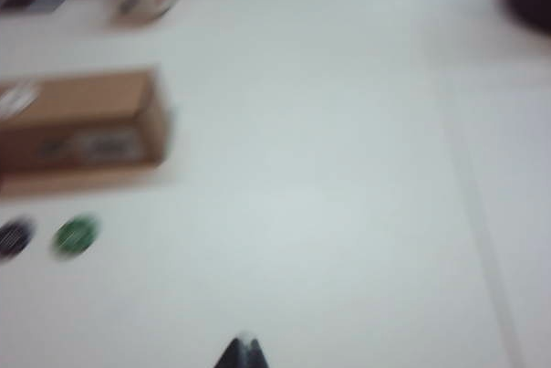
1. How far does the TCP still need to travel forward to reach the level of the box near column 73, row 130?
29.0 cm
2. Give the lateral move that would center the gripper on the box near column 73, row 130.
left 19.3 cm
